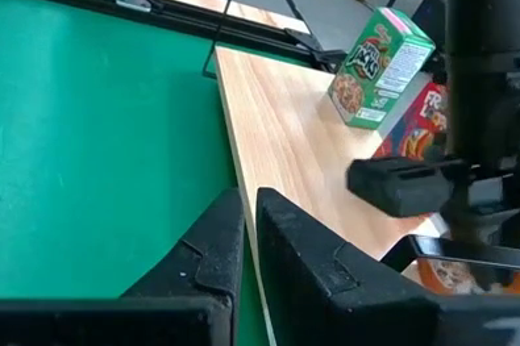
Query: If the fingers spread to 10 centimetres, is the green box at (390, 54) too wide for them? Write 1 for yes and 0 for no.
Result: 0
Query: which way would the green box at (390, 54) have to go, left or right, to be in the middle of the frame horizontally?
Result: left
